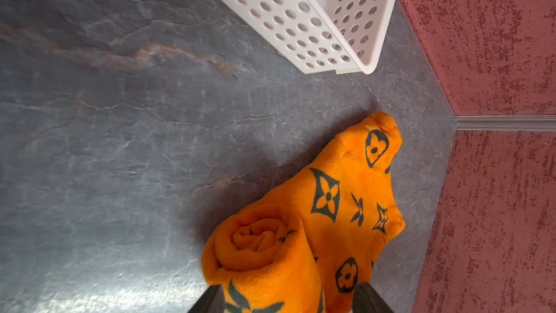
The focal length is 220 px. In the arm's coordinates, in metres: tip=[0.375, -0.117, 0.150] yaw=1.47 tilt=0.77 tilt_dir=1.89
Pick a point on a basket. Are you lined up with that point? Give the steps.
Basket: pixel (325, 23)
Where the gripper would land if lowered vertically: (186, 207)
Error right in the image ≈ 0.089 m
Error up in the image ≈ 0.139 m
Image right, in the arm's axes = (cos(yaw), sin(yaw)) = (cos(1.47), sin(1.47)) = (0.101, 0.995)
Image up, in the arm's axes = (-sin(yaw), cos(yaw)) = (-0.995, 0.101)
Move = error right * image right + error up * image up = 0.089 * (0.101, 0.995) + 0.139 * (-0.995, 0.101) = (-0.129, 0.103) m
New position = tip + move = (0.375, -0.117) + (-0.129, 0.103) = (0.246, -0.014) m
Length of the move = sqrt((-0.129)^2 + 0.103^2) = 0.165 m
Lined up (within 0.02 m)? 0.165 >= 0.02, so no
